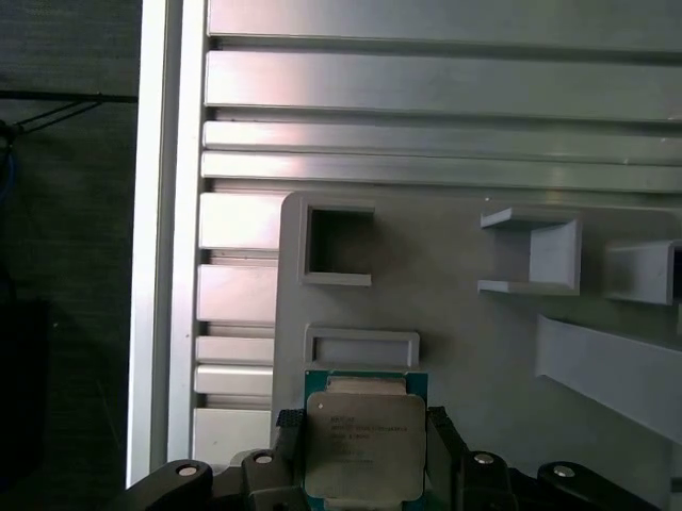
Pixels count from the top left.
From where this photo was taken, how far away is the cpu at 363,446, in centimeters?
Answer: Around 14.8 cm.
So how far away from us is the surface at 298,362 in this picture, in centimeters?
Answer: Maybe 22.5 cm.
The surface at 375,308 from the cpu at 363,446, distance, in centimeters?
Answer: My estimate is 8.8 cm.
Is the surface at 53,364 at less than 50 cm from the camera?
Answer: nope
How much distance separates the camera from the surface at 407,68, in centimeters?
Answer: I'd estimate 23.5 cm.
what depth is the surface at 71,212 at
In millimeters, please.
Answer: It's about 1089 mm away.
